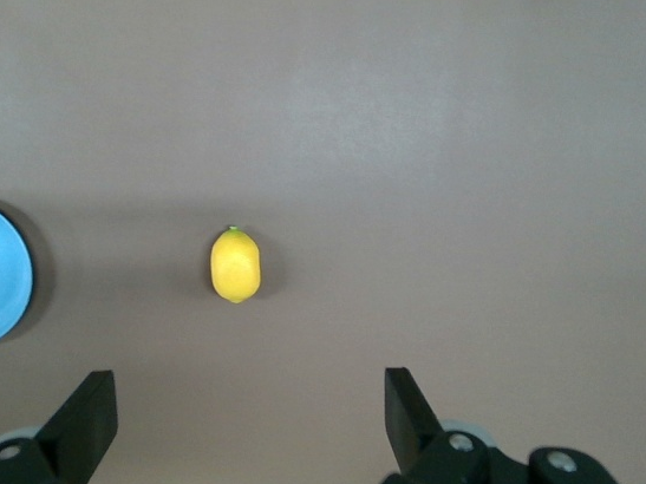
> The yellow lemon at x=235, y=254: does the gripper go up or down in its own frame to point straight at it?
down
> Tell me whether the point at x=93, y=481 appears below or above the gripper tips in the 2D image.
below
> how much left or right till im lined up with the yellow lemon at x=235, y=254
3.9 centimeters left
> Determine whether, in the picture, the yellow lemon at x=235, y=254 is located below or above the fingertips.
above
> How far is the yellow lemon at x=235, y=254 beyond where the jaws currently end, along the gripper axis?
36.8 centimeters
